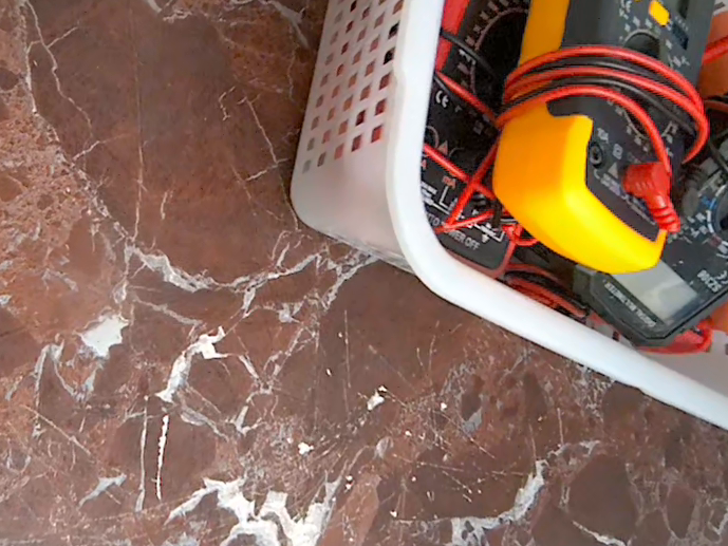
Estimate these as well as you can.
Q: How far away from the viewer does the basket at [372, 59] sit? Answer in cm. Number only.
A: 30.5
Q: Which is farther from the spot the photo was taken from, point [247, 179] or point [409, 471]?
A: point [409, 471]
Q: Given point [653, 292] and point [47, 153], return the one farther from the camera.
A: point [653, 292]
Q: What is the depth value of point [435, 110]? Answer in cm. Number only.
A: 30.6
